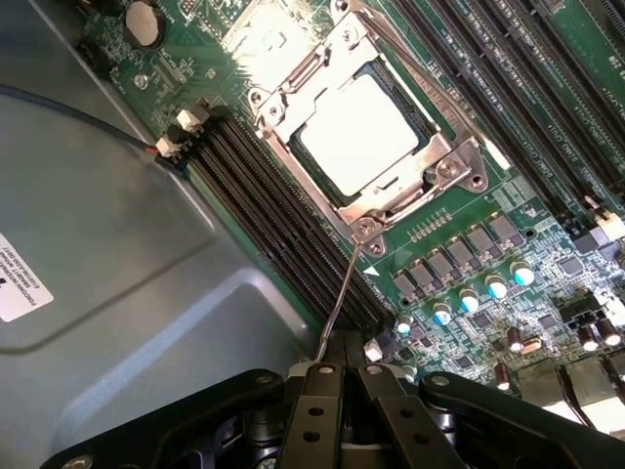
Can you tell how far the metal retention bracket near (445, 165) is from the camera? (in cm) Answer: 16.2cm
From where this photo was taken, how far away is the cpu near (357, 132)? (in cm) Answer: 17.0cm
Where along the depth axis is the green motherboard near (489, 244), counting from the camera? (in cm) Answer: 16.7cm
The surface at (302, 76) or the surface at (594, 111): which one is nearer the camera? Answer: the surface at (594, 111)
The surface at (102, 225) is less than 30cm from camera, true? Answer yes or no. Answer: yes
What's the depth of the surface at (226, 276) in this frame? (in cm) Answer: 20.3cm
